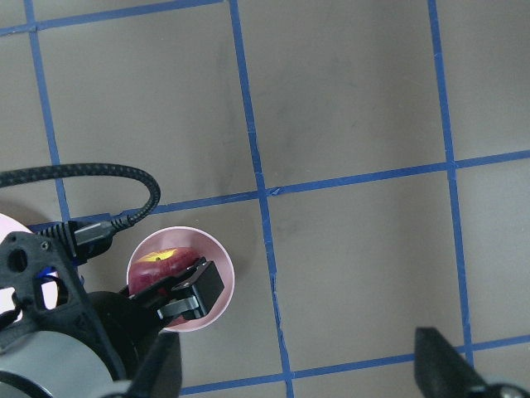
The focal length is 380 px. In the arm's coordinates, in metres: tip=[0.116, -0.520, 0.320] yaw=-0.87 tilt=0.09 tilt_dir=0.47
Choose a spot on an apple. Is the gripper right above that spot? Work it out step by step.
Apple: pixel (166, 265)
Where the gripper would land: (273, 242)
Error right in the image ≈ -0.110 m
Error up in the image ≈ -0.009 m
Image right, in the arm's axes = (cos(yaw), sin(yaw)) = (cos(-0.87), sin(-0.87)) = (0.645, -0.764)
Image up, in the arm's axes = (-sin(yaw), cos(yaw)) = (0.764, 0.645)
Move = error right × image right + error up × image up = -0.110 × (0.645, -0.764) + (-0.009) × (0.764, 0.645) = (-0.078, 0.078) m
Target = tip + move = (0.116, -0.520) + (-0.078, 0.078) = (0.038, -0.442) m
Distance to move = √((-0.078)² + 0.078²) = 0.110 m
Lined up (within 0.02 m)? 0.110 ≥ 0.02, so no
